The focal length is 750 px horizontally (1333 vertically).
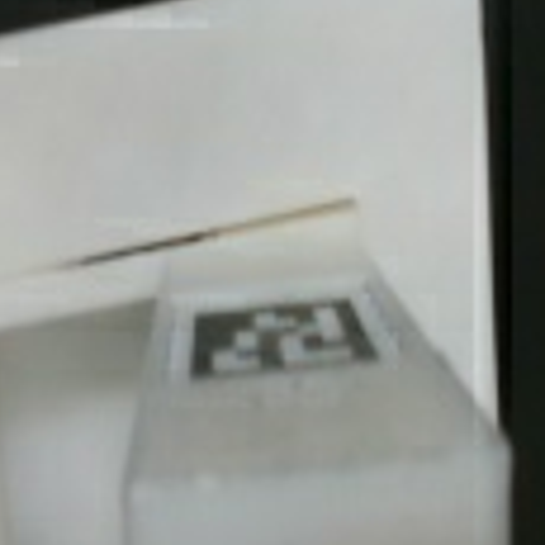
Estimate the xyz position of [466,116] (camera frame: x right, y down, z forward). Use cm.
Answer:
(3.0, -1.4, 11.9)

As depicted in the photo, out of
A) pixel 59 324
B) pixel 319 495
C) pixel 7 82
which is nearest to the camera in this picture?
pixel 319 495

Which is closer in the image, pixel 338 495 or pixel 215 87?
pixel 338 495

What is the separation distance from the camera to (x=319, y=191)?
0.390 ft

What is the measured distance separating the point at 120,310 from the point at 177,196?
0.032 metres

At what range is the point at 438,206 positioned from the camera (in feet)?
0.391

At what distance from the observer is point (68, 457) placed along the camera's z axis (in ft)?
0.481

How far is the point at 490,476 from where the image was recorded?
6.2 cm

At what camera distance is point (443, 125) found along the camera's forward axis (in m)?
0.119

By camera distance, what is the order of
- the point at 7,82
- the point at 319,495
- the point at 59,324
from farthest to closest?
the point at 59,324
the point at 7,82
the point at 319,495

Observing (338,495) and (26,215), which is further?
(26,215)

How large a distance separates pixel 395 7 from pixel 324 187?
1.9 centimetres

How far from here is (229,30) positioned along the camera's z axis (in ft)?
0.379

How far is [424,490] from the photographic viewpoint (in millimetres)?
61

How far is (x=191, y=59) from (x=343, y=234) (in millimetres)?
28

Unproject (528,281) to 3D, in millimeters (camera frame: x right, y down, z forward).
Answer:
(50, 1, 148)

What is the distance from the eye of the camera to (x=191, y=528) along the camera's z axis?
0.196 feet

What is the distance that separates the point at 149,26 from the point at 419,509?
7.0cm

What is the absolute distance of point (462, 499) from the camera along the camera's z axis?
0.201ft

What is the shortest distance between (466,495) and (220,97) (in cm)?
6.5

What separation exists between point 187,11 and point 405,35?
0.034 meters

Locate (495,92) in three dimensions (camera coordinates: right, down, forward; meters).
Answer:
(0.042, -0.019, 0.144)

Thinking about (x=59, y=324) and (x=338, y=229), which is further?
(x=59, y=324)
